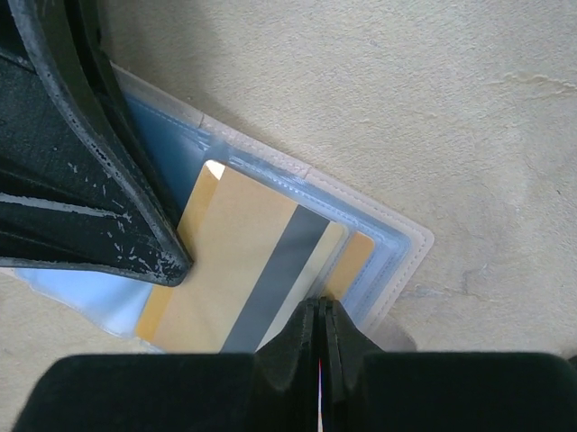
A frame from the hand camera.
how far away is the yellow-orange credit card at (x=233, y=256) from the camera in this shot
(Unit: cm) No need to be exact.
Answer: It's roughly 15 centimeters from the lens.
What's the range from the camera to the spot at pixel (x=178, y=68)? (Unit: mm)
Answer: It's about 148 millimeters away.
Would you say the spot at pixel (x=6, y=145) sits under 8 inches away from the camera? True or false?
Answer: True.
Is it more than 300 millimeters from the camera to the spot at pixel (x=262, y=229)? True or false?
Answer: False.
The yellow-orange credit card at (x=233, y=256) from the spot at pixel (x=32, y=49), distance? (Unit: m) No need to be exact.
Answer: Estimated: 0.09 meters.
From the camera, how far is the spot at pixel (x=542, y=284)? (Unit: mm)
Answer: The spot at pixel (x=542, y=284) sits about 156 millimeters away.
